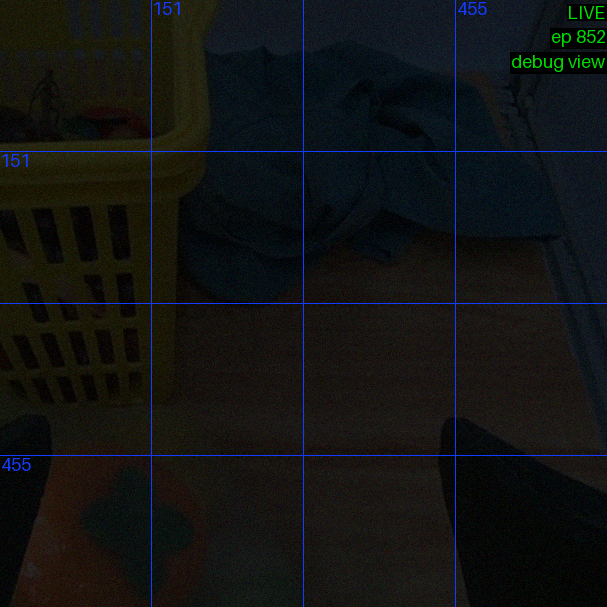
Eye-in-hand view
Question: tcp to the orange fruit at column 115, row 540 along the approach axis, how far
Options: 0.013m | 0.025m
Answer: 0.025m

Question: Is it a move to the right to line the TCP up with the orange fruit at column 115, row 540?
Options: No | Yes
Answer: No

